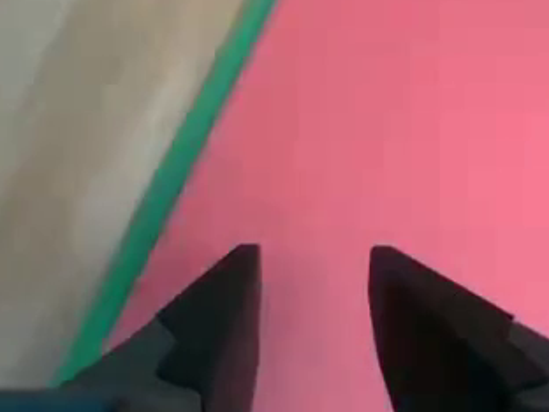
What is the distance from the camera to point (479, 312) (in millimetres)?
76

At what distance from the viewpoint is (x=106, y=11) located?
0.366 feet

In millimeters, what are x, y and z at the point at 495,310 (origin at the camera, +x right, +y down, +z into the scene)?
(30, 14, 78)

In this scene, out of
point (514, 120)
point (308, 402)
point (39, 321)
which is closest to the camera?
point (39, 321)

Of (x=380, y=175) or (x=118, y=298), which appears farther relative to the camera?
(x=380, y=175)

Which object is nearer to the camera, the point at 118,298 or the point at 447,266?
the point at 118,298

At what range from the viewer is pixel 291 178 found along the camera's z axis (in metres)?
0.130

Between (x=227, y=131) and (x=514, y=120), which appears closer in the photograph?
(x=227, y=131)

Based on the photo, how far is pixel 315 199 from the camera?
0.434 feet

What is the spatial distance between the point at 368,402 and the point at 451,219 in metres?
0.051

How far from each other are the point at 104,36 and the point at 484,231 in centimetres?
10.9

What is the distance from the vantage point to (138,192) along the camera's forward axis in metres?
0.113

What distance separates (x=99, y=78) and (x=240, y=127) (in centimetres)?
3.1

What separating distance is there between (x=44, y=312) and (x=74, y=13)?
5.7 centimetres

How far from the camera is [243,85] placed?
0.410ft

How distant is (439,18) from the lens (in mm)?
153

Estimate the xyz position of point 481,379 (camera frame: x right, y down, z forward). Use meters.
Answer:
(0.023, 0.019, 0.064)

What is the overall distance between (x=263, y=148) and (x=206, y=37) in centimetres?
2.7

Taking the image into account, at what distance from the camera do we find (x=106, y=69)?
111mm

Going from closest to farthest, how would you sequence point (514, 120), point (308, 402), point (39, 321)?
point (39, 321)
point (308, 402)
point (514, 120)

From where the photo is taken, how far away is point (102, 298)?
0.109 meters

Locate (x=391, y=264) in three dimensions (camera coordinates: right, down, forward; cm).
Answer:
(1.9, 1.0, 9.4)

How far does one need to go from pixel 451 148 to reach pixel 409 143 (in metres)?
0.014
